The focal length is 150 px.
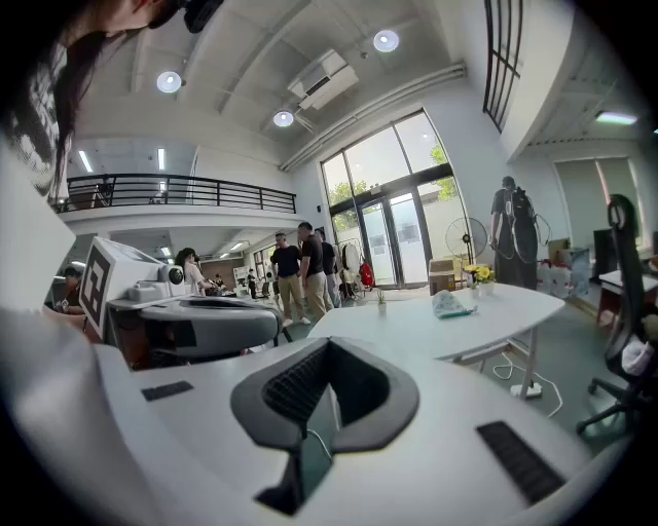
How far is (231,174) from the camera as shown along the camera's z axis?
3.56m

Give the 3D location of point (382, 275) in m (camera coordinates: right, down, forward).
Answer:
(1.453, 0.418, 4.028)

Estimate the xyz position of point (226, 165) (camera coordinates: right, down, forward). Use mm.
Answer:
(-2849, -2635, 3447)

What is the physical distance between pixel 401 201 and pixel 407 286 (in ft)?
6.92

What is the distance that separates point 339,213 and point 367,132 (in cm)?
254.2

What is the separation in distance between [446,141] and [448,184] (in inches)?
38.40

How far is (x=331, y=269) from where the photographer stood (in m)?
2.82

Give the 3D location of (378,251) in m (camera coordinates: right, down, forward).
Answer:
(1.336, -0.248, 4.033)

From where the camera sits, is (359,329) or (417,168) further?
(417,168)

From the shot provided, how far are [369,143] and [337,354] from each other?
509.9 centimetres

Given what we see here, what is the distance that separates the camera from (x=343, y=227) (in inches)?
180.37

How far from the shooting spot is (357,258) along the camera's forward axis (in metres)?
3.96

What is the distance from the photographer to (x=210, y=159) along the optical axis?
310.6cm

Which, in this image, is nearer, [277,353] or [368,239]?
[277,353]

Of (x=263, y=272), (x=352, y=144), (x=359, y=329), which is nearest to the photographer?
(x=359, y=329)

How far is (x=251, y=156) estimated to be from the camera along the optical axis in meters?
3.94

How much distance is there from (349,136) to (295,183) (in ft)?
7.83

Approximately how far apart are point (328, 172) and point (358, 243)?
2.59 m

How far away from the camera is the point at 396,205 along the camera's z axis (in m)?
3.61

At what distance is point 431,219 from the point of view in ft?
10.33

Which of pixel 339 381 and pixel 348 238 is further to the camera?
pixel 348 238

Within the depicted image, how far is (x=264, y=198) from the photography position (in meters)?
4.31

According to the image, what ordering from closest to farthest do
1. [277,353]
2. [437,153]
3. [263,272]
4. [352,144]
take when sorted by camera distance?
[277,353] < [437,153] < [352,144] < [263,272]
